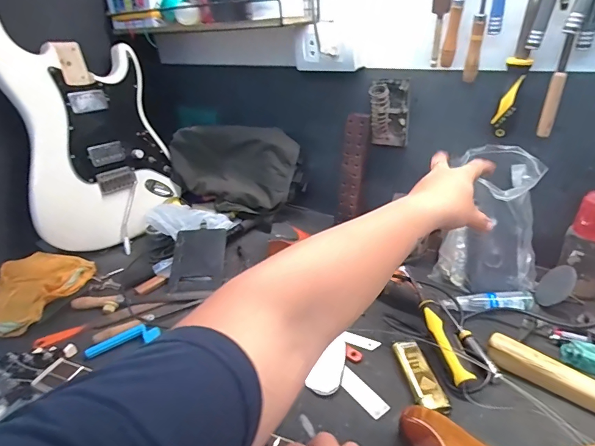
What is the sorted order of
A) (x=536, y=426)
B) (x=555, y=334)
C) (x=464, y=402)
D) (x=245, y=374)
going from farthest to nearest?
(x=555, y=334) > (x=464, y=402) > (x=536, y=426) > (x=245, y=374)

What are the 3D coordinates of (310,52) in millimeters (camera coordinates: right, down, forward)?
(24, -310, 714)

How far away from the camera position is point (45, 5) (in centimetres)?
71.1

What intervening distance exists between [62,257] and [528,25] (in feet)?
2.866

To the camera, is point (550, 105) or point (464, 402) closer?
point (464, 402)

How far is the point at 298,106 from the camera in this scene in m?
1.006

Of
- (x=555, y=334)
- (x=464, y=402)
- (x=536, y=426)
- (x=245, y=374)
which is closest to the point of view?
(x=245, y=374)

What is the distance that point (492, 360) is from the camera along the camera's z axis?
51.3 cm

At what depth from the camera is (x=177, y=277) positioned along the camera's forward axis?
0.723 metres

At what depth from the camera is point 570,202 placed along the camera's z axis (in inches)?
24.27

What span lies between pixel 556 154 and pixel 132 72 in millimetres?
820

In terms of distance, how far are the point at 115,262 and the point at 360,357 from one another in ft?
1.838

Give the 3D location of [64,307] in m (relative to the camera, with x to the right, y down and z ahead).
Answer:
(-0.406, 0.148, 0.679)

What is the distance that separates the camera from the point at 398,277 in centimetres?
63.6

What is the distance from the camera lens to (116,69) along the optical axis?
0.843m

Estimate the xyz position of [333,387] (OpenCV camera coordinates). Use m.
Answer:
(0.048, 0.218, 0.512)

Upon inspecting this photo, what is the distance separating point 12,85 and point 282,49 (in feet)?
1.774

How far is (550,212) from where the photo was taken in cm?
62.7

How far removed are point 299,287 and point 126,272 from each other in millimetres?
552

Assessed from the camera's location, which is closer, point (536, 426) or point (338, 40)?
point (536, 426)

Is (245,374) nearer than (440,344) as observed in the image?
Yes

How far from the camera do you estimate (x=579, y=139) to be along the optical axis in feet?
1.916

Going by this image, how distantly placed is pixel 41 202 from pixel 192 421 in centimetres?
68.3
